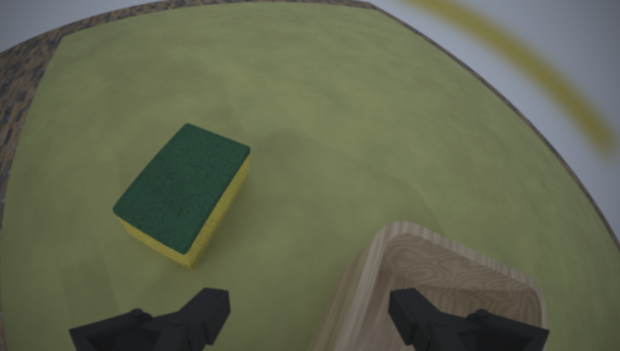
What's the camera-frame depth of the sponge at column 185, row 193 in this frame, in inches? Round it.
6 in.
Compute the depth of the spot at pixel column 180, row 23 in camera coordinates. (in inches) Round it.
15 in.
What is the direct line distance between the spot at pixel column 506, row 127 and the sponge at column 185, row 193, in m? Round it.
0.54 m.
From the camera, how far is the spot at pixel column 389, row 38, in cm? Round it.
54 cm.
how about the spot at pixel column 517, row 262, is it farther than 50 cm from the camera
Nope.
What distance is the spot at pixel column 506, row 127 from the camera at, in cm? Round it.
42 cm.
